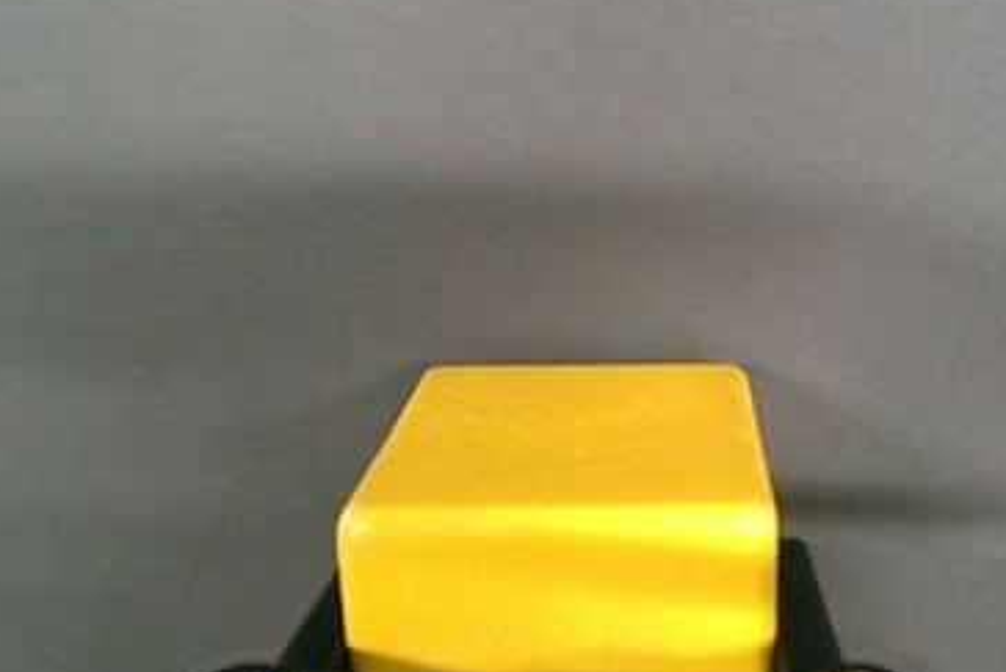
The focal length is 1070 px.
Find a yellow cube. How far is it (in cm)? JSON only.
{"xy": [559, 529], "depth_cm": 11.8}
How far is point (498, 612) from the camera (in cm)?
11.9
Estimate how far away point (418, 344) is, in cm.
17.4
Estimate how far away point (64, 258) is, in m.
0.173
